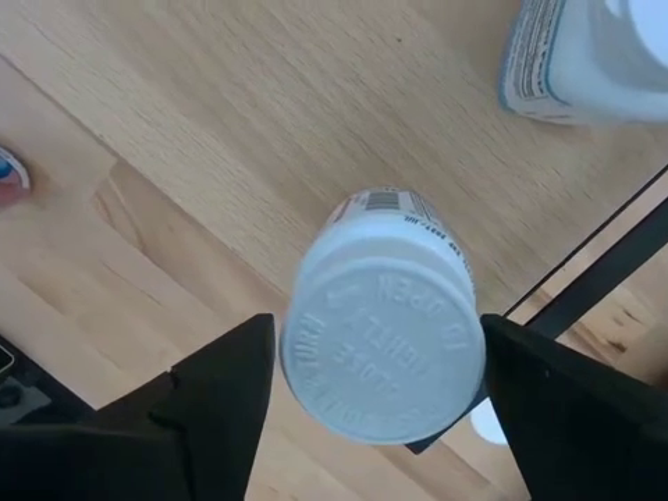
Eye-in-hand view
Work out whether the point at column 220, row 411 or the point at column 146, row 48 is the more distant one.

The point at column 146, row 48.

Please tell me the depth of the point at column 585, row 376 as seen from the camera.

7.2 centimetres.

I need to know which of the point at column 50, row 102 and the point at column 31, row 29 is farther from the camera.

The point at column 50, row 102.

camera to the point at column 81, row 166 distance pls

34.3 centimetres.

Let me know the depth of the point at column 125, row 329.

37.3 centimetres.

